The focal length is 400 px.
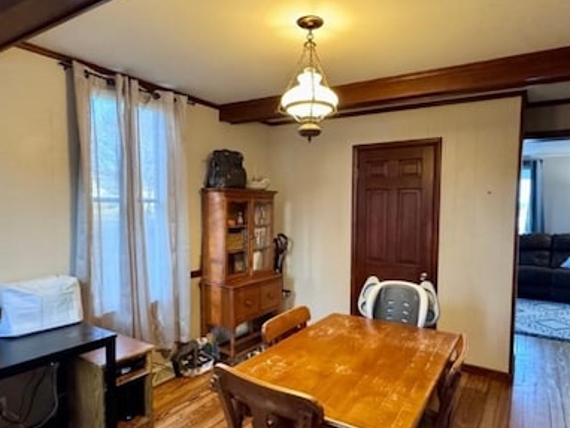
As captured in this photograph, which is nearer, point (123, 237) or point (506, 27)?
point (506, 27)

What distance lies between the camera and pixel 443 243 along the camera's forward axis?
11.8ft

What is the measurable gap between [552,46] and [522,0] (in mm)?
714

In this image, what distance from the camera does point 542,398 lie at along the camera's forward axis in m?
2.97

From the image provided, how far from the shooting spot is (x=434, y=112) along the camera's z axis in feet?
11.9

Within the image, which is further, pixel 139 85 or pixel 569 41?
pixel 139 85

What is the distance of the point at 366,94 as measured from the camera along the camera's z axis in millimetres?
3188

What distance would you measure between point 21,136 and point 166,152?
1037 mm

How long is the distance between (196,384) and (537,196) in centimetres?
691

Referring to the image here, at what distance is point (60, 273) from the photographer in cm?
270

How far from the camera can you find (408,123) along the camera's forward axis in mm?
3770

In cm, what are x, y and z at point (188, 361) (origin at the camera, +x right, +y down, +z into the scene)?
(-84, 131, 347)

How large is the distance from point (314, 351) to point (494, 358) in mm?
2231

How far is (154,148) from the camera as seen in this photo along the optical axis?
3302mm

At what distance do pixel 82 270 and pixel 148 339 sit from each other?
77 cm

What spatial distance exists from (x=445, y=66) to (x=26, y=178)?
2.86 meters

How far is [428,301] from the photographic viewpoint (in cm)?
267

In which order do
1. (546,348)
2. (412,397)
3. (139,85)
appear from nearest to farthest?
(412,397)
(139,85)
(546,348)

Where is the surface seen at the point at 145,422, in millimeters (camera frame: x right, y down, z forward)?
(-911, 1375, 2573)

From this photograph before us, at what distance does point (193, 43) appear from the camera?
2.50 metres

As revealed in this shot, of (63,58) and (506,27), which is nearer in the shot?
(506,27)

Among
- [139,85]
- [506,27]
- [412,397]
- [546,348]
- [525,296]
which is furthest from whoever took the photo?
[525,296]

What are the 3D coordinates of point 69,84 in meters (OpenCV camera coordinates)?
(-1.45, -0.86, 2.76)
